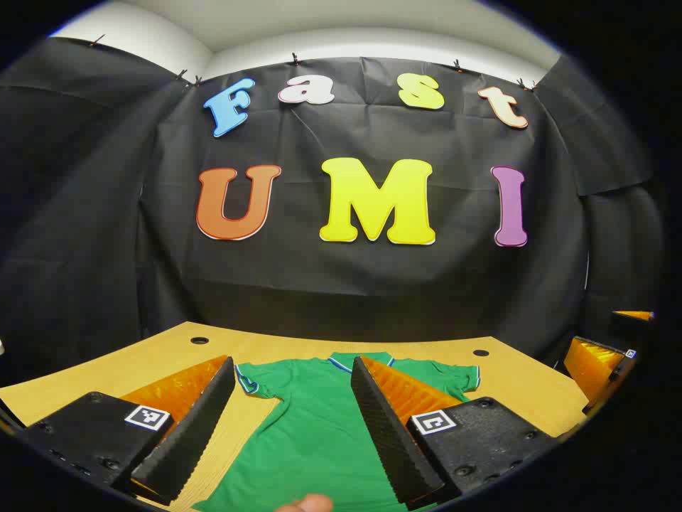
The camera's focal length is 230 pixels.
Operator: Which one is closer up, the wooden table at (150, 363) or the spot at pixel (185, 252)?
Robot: the wooden table at (150, 363)
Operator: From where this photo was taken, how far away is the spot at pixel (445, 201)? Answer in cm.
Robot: 63.6 centimetres
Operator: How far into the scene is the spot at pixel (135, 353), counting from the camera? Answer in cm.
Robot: 32.6 centimetres
